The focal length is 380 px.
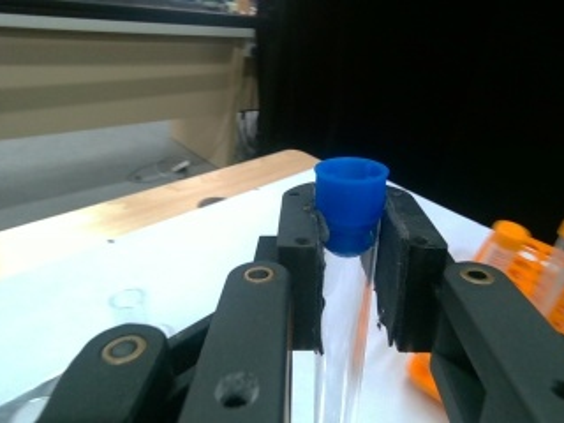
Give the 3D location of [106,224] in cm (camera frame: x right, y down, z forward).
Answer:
(-19.8, 1.5, 44.5)

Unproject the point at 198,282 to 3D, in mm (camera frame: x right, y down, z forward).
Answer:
(-76, 65, 355)

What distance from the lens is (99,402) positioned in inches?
1.96

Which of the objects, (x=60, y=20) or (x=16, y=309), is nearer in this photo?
(x=16, y=309)

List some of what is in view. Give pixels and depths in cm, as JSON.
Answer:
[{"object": "blue cap", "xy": [351, 201], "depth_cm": 8.7}]

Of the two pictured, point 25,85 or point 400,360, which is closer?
point 400,360

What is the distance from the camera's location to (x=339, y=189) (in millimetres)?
86

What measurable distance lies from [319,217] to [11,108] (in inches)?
59.77

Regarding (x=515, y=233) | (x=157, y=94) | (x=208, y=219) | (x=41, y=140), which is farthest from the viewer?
(x=41, y=140)

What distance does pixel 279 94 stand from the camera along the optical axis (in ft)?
4.768

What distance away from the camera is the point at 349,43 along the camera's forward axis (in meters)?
1.303

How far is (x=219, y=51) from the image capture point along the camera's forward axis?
1.683 meters

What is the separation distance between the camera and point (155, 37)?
1472 mm

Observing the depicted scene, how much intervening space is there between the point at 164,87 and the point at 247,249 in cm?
139.0

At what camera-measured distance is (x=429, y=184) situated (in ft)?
3.903

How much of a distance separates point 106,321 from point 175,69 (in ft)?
4.860

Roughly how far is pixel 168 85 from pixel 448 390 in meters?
1.715

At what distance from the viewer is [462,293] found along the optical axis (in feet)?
0.206
